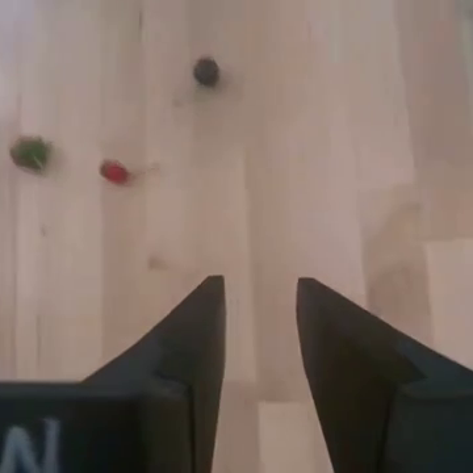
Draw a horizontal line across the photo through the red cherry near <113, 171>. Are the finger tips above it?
No.
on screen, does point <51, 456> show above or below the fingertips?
Below.
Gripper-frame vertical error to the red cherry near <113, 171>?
Down by 2.6cm.
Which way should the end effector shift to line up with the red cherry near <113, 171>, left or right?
Left.
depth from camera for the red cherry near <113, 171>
38.9cm.
